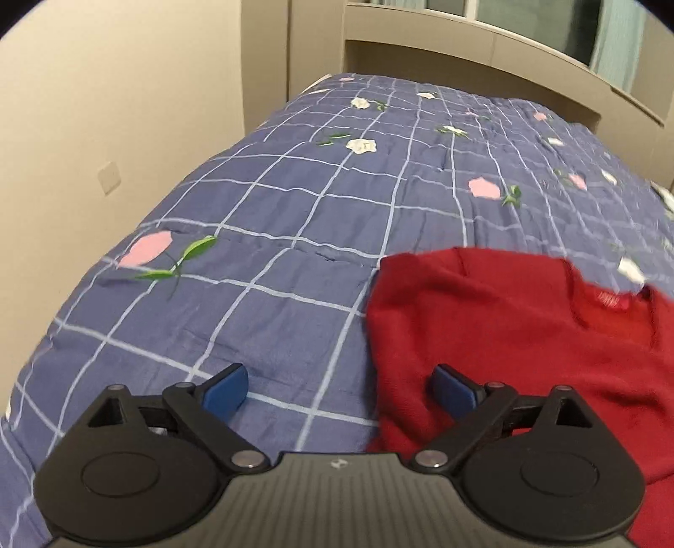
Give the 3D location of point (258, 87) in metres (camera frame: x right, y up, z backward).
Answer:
(-0.425, 1.071, -1.347)

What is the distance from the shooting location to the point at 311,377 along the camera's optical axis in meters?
0.160

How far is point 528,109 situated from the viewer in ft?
2.377

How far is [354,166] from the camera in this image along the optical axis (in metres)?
0.329

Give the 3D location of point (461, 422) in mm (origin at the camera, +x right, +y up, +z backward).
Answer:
(33, -35, -75)

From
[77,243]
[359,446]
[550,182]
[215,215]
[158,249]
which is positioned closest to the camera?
[359,446]

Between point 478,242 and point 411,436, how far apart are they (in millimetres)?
188

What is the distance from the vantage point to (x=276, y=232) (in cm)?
23.9

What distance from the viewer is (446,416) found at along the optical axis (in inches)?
4.84

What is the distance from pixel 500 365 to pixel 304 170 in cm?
26.5

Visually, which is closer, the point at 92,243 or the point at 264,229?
the point at 264,229

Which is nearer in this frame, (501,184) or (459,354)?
(459,354)

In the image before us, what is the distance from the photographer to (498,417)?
75 millimetres

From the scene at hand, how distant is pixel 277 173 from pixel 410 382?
25.5cm

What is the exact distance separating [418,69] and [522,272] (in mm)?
1524

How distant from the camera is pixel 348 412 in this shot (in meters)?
0.149

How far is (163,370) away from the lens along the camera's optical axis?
0.148 m

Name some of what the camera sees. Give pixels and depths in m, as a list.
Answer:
- blue checked quilt [262, 235]: 0.235 m
